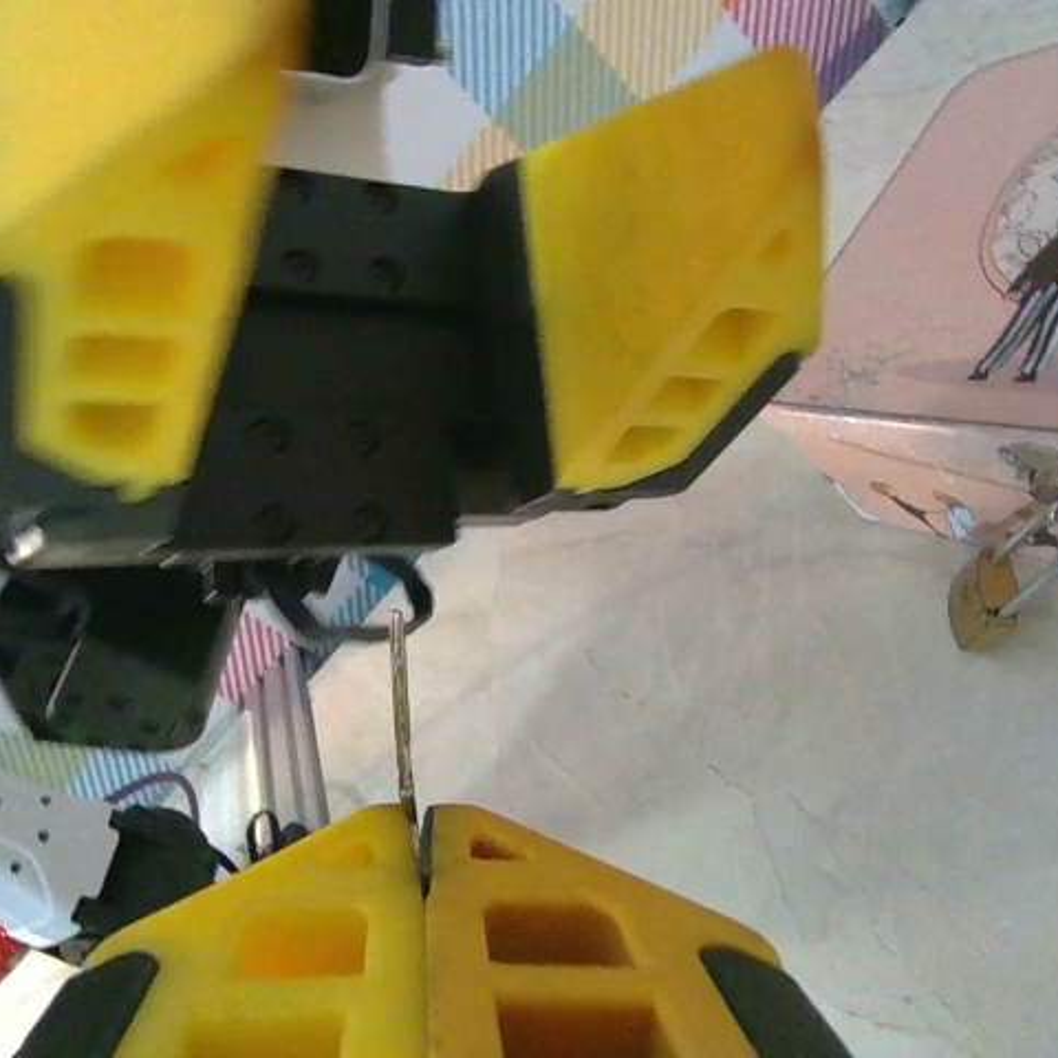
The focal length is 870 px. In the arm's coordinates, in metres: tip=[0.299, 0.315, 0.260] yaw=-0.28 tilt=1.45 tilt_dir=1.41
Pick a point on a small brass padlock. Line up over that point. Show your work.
Small brass padlock: at (984, 598)
Where the gripper would land: right of the image
Gap right in the image ~ 0.060 m (as if seen from straight overhead; perspective puts the point's pixel left of the landing spot)
Gap up in the image ~ 0.174 m
Image right, in the arm's axes = (cos(yaw), sin(yaw)) = (cos(-0.28), sin(-0.28)) = (0.961, -0.276)
Image up, in the arm's axes = (-sin(yaw), cos(yaw)) = (0.276, 0.961)
Move = gap right * image right + gap up * image up = 0.060 * (0.961, -0.276) + 0.174 * (0.276, 0.961) = (0.106, 0.151) m
New position = tip + move = (0.299, 0.315) + (0.106, 0.151) = (0.405, 0.466) m
Length of the move = sqrt(0.106**2 + 0.151**2) = 0.184 m
Lined up already (within 0.02 m)? 0.184 >= 0.02, so no
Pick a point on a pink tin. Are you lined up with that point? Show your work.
Pink tin: at (1006, 243)
Where the gripper would land: right of the image
Gap right in the image ~ 0.136 m (as if seen from straight overhead; perspective puts the point's pixel left of the landing spot)
Gap up in the image ~ 0.245 m
Image right, in the arm's axes = (cos(yaw), sin(yaw)) = (cos(-0.28), sin(-0.28)) = (0.961, -0.276)
Image up, in the arm's axes = (-sin(yaw), cos(yaw)) = (0.276, 0.961)
Move = gap right * image right + gap up * image up = 0.136 * (0.961, -0.276) + 0.245 * (0.276, 0.961) = (0.198, 0.198) m
New position = tip + move = (0.299, 0.315) + (0.198, 0.198) = (0.497, 0.513) m
Length of the move = sqrt(0.198**2 + 0.198**2) = 0.280 m
Lined up (within 0.02 m)? 0.280 >= 0.02, so no
